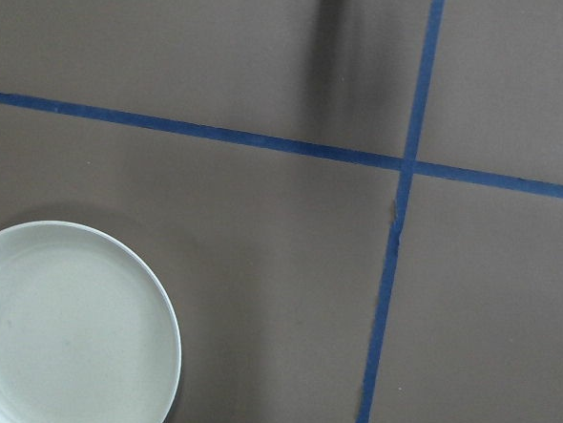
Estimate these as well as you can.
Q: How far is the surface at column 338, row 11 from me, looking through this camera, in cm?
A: 35 cm.
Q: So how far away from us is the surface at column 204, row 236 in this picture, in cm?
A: 36 cm.
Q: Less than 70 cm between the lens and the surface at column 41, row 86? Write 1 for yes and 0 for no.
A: 1
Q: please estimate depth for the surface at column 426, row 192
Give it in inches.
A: 14 in.
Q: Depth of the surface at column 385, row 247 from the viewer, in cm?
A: 35 cm.
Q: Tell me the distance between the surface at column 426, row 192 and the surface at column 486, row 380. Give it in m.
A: 0.16 m.
